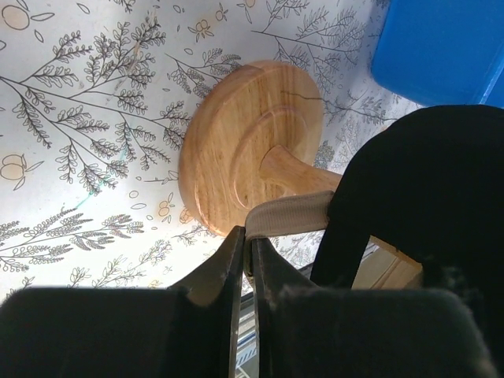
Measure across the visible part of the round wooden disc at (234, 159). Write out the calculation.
Physical size ≈ 14.6 cm
Edges: (191, 213), (305, 73)
Size in pixels = √((305 − 191)² + (213 − 73)²) = 181 px
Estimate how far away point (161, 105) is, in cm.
19.1
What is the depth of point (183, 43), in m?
0.18
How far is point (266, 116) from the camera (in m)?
0.23
